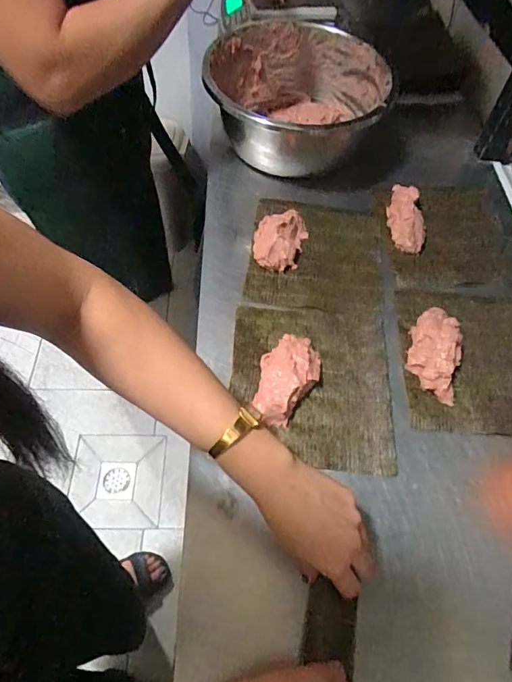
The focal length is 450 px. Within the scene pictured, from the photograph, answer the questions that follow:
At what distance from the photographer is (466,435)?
1.746 ft

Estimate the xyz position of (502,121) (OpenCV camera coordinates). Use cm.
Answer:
(41.4, -36.9, 75.3)

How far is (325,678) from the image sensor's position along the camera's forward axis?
356 mm

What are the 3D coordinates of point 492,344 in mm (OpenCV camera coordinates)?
(307, 5, 591)

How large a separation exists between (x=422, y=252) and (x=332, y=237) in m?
0.134

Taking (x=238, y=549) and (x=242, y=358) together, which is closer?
(x=238, y=549)

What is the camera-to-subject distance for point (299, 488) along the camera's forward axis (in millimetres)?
375

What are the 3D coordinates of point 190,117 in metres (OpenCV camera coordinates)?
(-0.236, -0.807, 1.618)

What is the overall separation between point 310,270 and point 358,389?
0.643 feet

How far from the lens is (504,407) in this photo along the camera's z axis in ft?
1.812

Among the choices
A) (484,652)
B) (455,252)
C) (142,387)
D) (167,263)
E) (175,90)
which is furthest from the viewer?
(175,90)

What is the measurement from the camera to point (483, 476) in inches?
19.98

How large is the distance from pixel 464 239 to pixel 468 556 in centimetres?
44.4

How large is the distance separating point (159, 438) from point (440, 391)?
38.45 inches

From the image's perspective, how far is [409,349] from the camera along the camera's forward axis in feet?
1.858

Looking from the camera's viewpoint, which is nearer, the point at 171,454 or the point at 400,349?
the point at 400,349

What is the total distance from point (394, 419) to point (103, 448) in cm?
102.6

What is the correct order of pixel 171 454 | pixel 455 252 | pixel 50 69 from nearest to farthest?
pixel 50 69 → pixel 455 252 → pixel 171 454

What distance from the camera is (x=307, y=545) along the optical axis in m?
0.376

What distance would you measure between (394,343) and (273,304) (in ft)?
0.537

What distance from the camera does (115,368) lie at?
358mm

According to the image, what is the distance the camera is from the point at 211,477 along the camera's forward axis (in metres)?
0.491

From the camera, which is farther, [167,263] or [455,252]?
[167,263]
